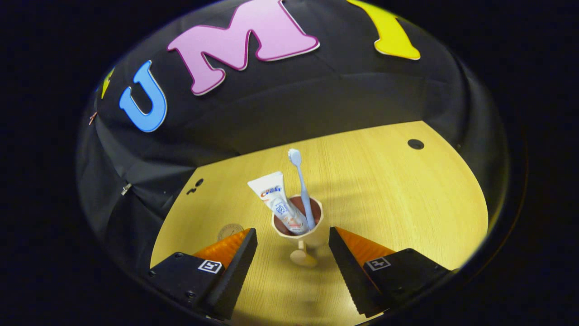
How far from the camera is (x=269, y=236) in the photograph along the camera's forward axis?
0.915ft

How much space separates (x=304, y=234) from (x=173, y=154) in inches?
27.21

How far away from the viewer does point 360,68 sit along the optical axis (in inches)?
10.28

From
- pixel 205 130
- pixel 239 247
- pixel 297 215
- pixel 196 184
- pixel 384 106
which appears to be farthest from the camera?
pixel 196 184

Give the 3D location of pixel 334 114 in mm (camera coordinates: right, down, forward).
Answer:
(134, -178, 399)

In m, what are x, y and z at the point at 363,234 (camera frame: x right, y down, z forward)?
(0.131, 0.137, 0.211)

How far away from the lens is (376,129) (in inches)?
16.30

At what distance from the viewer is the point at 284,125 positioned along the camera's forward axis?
0.442 m

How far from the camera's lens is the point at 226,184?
0.491m

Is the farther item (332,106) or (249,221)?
(332,106)

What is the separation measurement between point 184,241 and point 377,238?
544mm

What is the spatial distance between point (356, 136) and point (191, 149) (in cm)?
64.7

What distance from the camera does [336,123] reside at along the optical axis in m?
0.428

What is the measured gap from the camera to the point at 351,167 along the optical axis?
34.5 cm

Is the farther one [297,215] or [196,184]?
[196,184]

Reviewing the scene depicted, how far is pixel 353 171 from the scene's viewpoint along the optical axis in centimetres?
33.3

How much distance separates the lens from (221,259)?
7.6 centimetres

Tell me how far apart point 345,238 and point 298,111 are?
384 millimetres

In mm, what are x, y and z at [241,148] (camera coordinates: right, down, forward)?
(-187, -81, 532)

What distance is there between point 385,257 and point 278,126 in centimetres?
45.1

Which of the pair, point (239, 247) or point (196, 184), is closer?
point (239, 247)

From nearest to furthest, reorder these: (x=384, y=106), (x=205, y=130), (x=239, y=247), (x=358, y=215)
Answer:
(x=239, y=247)
(x=358, y=215)
(x=384, y=106)
(x=205, y=130)

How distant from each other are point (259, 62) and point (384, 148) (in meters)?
0.418
